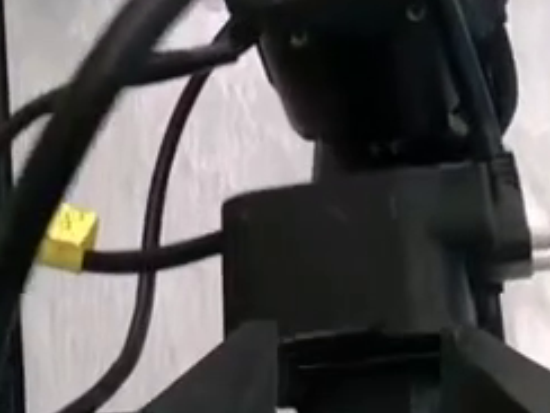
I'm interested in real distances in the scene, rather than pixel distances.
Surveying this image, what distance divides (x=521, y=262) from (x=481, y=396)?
0.205 ft

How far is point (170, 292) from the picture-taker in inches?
14.76

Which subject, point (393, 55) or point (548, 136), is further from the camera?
point (548, 136)

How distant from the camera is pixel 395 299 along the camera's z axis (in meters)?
0.14

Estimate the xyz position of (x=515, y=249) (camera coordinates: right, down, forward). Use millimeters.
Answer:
(47, 8, 144)

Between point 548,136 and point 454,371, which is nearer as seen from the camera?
point 454,371

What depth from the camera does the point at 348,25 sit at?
0.552 ft

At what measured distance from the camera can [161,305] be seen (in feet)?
1.22

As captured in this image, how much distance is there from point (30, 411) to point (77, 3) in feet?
1.13

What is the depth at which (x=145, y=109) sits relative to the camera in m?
0.47

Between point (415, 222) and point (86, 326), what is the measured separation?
0.27 m

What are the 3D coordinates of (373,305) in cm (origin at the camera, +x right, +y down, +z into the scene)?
(1.9, 1.9, 14.2)

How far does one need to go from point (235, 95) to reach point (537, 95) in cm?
17.8

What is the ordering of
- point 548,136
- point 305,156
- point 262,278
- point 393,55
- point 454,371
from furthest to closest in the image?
point 305,156 > point 548,136 > point 393,55 > point 262,278 > point 454,371

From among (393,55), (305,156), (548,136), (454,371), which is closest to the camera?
(454,371)

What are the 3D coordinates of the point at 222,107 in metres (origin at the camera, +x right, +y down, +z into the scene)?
(-0.032, -0.060, 0.455)

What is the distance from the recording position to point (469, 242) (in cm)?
14.4

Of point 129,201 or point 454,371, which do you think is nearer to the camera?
point 454,371

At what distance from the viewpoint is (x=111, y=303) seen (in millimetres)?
382

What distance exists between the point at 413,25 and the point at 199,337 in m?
0.22

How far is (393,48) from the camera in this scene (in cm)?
17.2

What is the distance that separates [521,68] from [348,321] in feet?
1.01

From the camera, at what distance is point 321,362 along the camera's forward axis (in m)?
0.15
